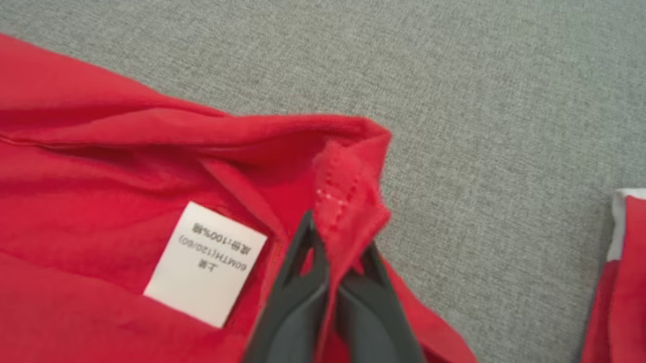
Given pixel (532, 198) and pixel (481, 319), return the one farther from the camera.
Pixel (532, 198).
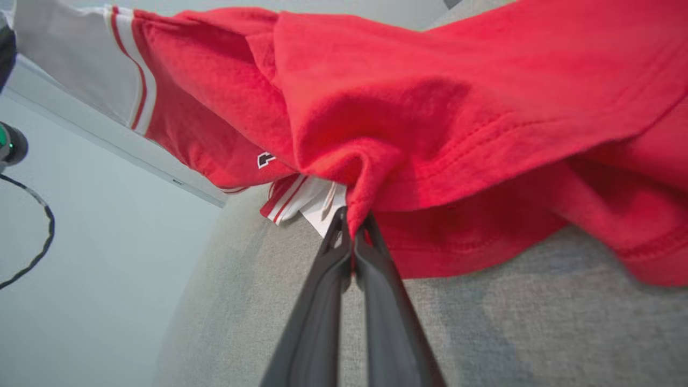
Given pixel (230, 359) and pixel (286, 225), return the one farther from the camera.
Pixel (286, 225).
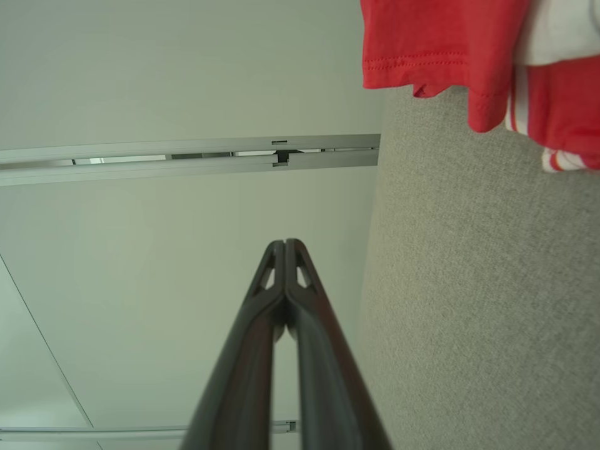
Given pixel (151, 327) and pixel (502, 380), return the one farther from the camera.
Pixel (151, 327).
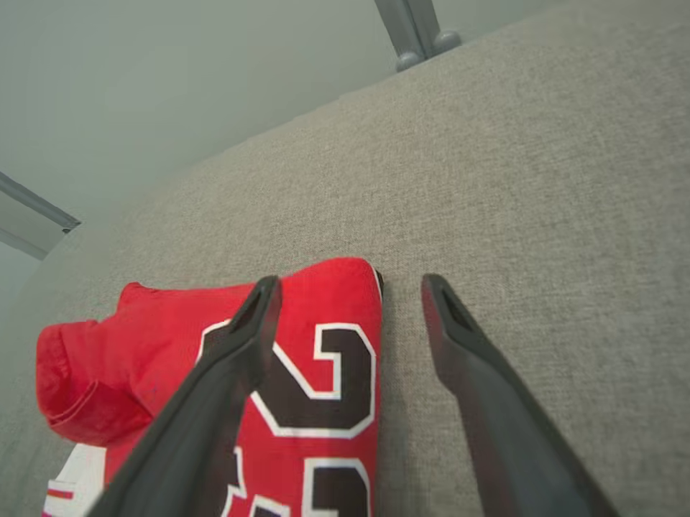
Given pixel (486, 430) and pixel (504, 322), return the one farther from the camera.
Pixel (504, 322).
